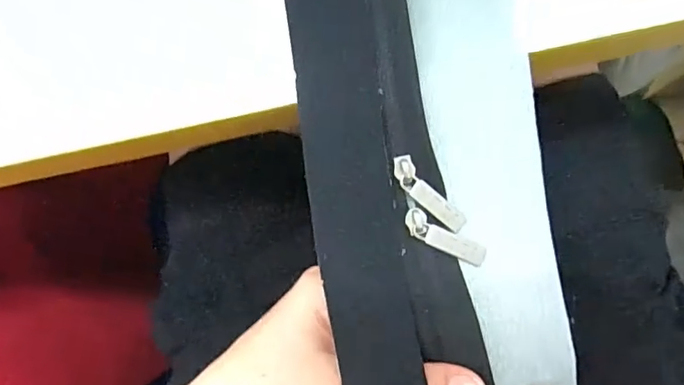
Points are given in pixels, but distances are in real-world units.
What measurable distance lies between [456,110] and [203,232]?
269 millimetres

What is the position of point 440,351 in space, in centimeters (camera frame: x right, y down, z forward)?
(4.5, 7.3, 24.1)

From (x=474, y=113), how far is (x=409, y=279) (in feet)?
0.271

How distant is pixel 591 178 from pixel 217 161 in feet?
1.072

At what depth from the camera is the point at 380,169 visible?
0.245 meters

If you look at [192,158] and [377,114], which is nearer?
[377,114]

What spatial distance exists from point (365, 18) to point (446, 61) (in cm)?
4.3

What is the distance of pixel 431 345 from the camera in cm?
24.1

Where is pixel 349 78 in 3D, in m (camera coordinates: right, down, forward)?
(0.003, -0.053, 0.243)

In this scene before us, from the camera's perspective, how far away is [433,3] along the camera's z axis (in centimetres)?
24.0

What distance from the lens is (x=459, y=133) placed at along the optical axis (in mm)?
246

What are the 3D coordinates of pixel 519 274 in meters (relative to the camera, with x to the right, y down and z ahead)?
(0.085, 0.039, 0.252)

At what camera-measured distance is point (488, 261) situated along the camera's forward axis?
0.252 meters

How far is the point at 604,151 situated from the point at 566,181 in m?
0.041

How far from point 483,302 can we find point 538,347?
34 mm

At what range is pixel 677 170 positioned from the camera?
0.782 m

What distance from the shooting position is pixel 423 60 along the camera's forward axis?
0.239 meters

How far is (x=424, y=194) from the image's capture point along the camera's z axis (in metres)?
0.245

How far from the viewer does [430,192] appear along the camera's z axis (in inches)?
9.67

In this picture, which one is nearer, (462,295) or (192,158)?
(462,295)
